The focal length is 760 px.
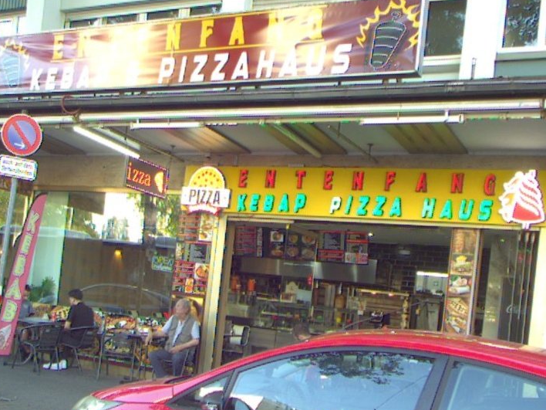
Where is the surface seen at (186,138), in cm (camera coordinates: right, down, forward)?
(-120, -85, 1045)

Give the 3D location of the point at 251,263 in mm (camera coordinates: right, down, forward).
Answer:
(-485, 1205, 16291)

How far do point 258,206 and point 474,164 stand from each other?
289cm

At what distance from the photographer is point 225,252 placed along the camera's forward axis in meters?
11.0

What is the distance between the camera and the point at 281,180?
10.7 metres

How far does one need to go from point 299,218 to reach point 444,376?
21.9 feet

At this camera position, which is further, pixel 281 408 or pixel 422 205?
pixel 422 205

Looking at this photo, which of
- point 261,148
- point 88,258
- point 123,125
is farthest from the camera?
point 88,258

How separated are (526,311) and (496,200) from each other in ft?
4.32

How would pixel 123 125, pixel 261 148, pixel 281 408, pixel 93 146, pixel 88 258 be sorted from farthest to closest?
1. pixel 88 258
2. pixel 93 146
3. pixel 261 148
4. pixel 123 125
5. pixel 281 408

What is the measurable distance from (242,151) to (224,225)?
3.38 ft

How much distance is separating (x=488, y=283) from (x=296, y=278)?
160 inches

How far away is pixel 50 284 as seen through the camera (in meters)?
12.7

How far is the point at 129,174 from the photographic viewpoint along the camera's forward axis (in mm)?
12063

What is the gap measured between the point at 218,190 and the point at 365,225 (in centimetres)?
217

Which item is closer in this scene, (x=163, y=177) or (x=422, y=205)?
(x=422, y=205)

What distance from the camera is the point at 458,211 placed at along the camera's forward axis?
31.5 feet

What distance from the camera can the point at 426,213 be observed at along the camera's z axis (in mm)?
9729

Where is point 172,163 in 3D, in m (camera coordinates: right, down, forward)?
(-1.53, -0.60, 11.52)

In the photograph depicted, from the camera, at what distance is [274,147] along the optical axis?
10.5 m

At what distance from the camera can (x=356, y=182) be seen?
10.2 metres

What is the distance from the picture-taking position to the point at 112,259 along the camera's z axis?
13868 mm
